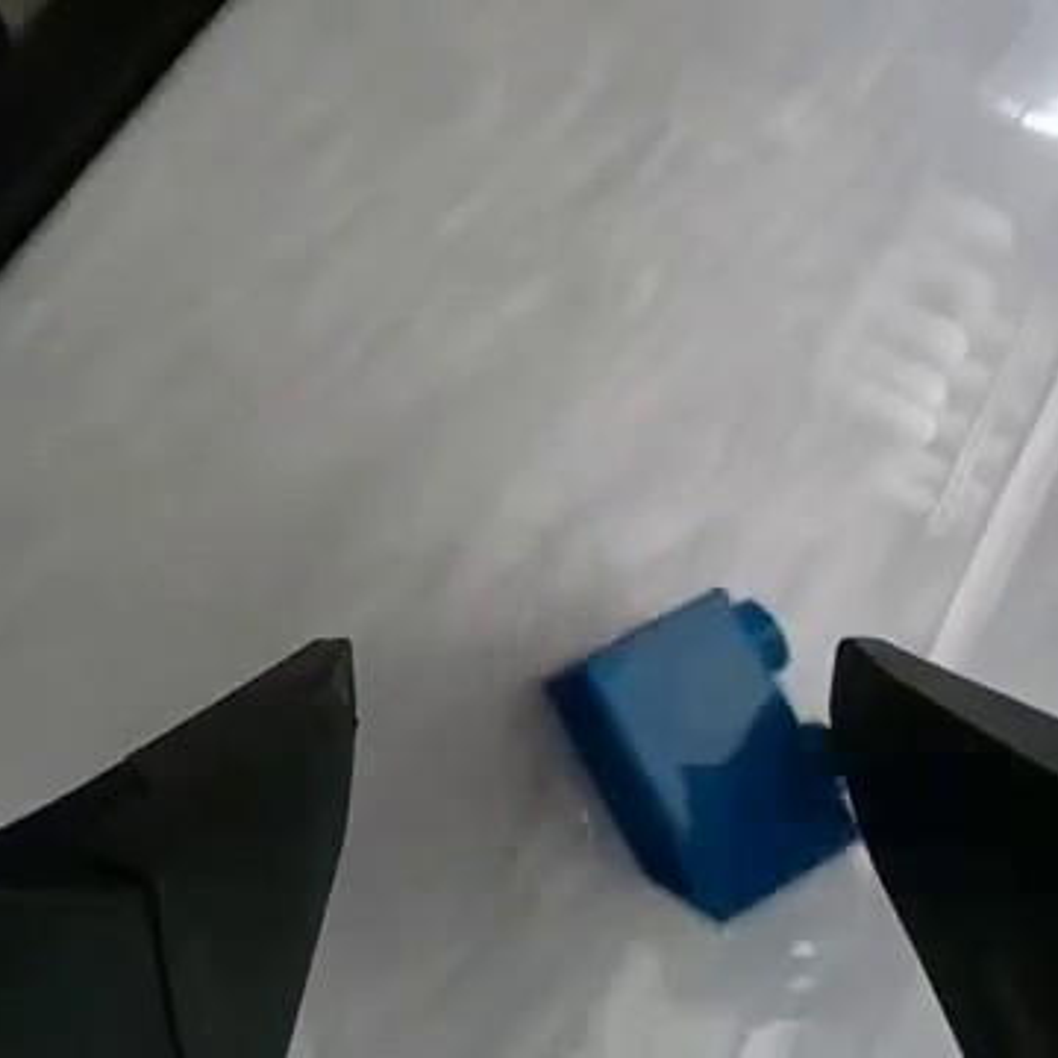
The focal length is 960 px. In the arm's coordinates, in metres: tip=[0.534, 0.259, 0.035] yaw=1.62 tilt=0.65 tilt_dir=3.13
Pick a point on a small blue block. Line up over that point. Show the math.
Small blue block: pixel (712, 771)
Going straight down, the gripper lands at: (586, 695)
Gap right in the picture ≈ 0.013 m
Gap up in the picture ≈ -0.009 m
Picture right, in the arm's axes = (cos(yaw), sin(yaw)) = (cos(1.62), sin(1.62)) = (-0.049, 0.999)
Picture up, in the arm's axes = (-sin(yaw), cos(yaw)) = (-0.999, -0.049)
Move = gap right * picture right + gap up * picture up = 0.013 * (-0.049, 0.999) + (-0.009) * (-0.999, -0.049) = (0.008, 0.013) m
Target = tip + move = (0.534, 0.259) + (0.008, 0.013) = (0.542, 0.272) m
Distance to move = sqrt(0.008^2 + 0.013^2) = 0.015 m
Lined up to begin with (within 0.02 m)? 0.015 < 0.02, so yes
